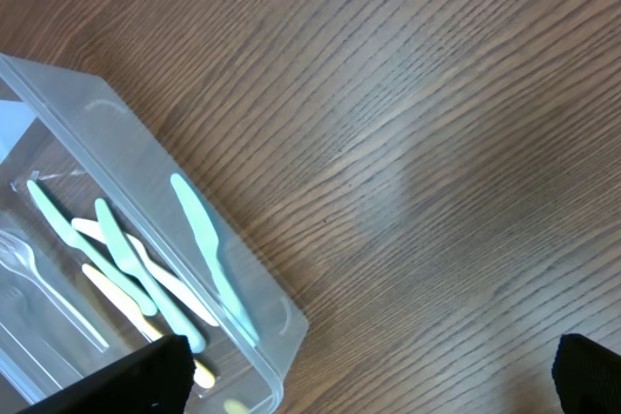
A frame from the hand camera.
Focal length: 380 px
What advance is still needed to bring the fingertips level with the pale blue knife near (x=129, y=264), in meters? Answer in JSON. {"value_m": 0.236}
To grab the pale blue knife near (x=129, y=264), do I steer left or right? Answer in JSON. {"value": "left"}
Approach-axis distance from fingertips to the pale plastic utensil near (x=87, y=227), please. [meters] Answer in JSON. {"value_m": 0.252}
